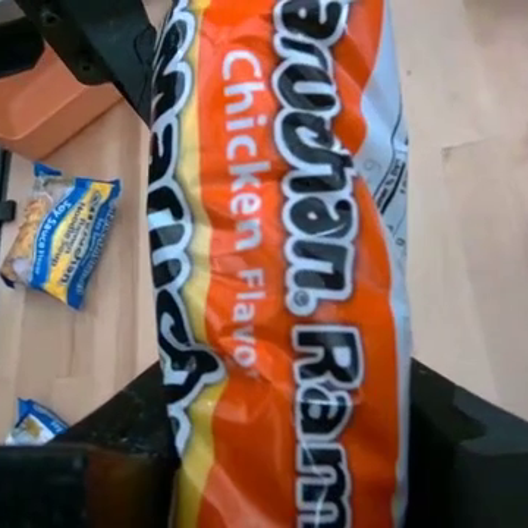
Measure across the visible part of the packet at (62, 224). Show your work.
Real size: about 11.9 cm
Endpoints: (41, 289), (78, 178)
Size in the image = sqrt((78 - 41)^2 + (289 - 178)^2) = 117 px
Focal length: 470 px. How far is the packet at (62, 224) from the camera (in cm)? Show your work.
Depth = focal length * real size / size in the image = 470 * 11.9 / 117 = 47.8 cm
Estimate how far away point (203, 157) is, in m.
0.062
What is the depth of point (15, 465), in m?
0.035
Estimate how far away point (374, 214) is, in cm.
6.2
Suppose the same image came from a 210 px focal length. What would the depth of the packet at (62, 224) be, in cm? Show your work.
Depth = focal length * real size / size in the image = 210 * 11.9 / 117 = 21.4 cm
